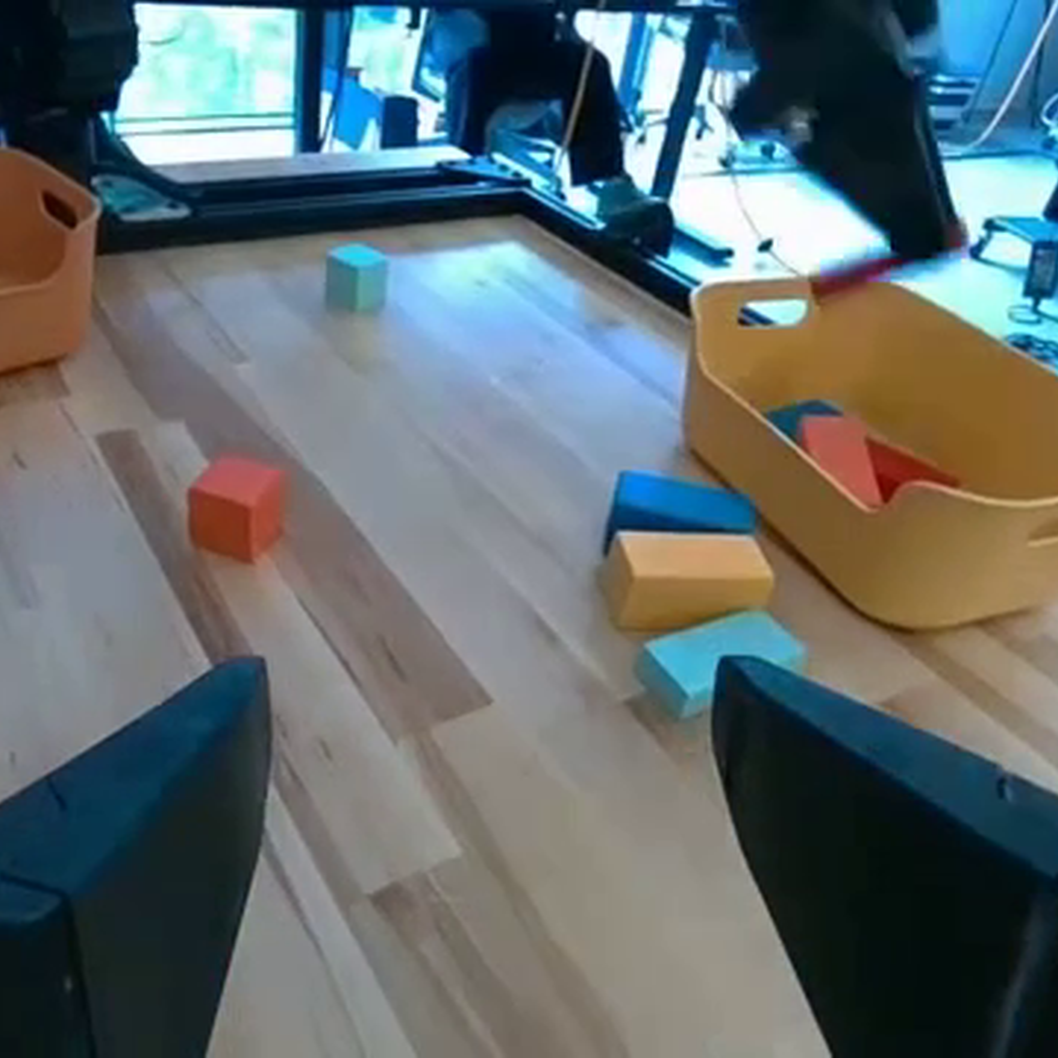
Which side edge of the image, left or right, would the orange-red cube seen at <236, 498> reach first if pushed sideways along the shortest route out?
left

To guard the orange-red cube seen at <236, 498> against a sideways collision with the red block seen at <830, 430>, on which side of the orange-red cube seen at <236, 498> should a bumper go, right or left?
right

